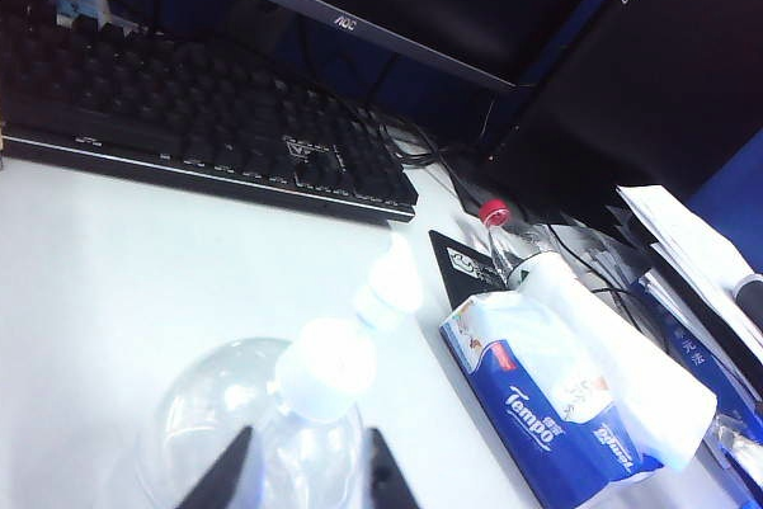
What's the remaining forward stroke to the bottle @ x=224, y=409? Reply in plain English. 8 cm in the pointing direction.
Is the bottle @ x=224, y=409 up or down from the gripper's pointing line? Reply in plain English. It's down in the gripper's frame.
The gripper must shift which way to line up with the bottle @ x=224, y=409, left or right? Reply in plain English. The bottle @ x=224, y=409? left.
